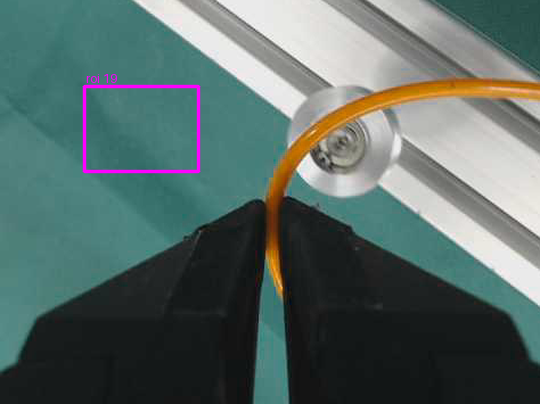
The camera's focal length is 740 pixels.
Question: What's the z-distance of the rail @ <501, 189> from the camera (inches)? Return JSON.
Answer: {"result_in": 9.3}

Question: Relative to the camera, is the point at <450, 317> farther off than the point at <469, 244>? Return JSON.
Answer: {"result": false}

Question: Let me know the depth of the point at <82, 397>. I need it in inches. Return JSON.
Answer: {"result_in": 2.7}

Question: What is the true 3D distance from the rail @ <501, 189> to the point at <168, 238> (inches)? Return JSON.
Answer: {"result_in": 5.7}

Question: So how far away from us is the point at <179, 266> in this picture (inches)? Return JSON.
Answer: {"result_in": 4.0}

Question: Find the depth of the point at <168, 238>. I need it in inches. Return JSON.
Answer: {"result_in": 12.5}

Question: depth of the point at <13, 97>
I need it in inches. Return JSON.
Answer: {"result_in": 13.0}

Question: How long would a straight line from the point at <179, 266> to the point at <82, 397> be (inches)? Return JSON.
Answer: {"result_in": 1.4}

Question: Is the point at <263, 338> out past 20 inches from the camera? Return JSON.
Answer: {"result": false}

